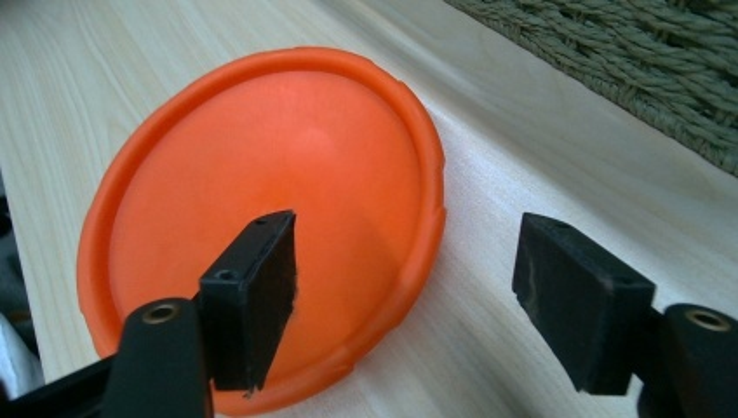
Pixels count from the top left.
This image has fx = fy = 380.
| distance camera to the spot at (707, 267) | 0.12m |
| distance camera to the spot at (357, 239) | 0.14m |
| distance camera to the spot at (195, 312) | 0.06m |
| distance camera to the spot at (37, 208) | 0.20m |
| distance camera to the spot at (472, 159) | 0.15m |
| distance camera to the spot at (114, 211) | 0.16m |
